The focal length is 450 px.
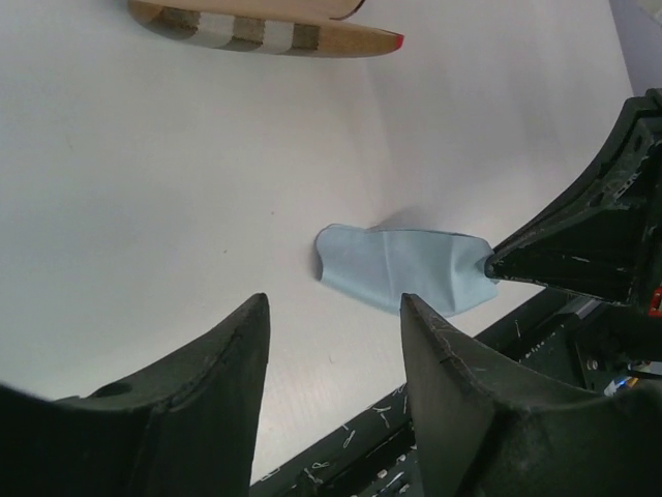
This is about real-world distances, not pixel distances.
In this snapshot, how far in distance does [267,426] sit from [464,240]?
6.61 inches

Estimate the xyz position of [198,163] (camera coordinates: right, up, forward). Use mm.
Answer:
(-71, 46, 241)

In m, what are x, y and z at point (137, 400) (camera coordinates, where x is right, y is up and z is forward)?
(-0.027, -0.021, 0.063)

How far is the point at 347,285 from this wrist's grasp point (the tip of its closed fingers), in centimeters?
13.7

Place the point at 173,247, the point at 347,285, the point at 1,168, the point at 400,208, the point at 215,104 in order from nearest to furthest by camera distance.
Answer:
the point at 1,168
the point at 173,247
the point at 215,104
the point at 347,285
the point at 400,208

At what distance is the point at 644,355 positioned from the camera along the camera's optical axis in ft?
1.425

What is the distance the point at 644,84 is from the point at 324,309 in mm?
650

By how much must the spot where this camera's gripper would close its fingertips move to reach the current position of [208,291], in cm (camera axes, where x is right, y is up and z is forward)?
(-6.5, -0.4, 8.5)

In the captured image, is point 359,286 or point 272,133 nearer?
point 272,133

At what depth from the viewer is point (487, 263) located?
279mm

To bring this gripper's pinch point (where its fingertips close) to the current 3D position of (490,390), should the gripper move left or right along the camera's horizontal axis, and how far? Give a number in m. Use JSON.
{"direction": "right", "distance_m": 0.023}

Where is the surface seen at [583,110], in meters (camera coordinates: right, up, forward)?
(0.298, 0.163, 0.517)

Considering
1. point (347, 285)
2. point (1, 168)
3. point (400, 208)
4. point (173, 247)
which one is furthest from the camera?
point (400, 208)

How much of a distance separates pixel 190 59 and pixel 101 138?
68mm

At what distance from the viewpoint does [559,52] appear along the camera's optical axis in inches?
19.71

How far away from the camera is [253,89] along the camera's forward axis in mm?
266

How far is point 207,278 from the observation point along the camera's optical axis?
235mm

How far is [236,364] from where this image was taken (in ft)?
0.312

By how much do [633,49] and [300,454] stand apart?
724 millimetres

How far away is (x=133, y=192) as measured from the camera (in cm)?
22.0

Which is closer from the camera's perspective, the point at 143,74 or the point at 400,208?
the point at 143,74

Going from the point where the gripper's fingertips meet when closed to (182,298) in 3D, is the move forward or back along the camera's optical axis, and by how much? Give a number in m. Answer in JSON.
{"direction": "forward", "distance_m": 0.077}

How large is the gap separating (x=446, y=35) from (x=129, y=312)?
334 millimetres

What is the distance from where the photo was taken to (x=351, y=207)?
0.974 ft

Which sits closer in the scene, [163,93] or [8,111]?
[8,111]

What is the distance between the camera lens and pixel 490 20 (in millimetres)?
425

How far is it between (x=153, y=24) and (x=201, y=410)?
7.36 inches
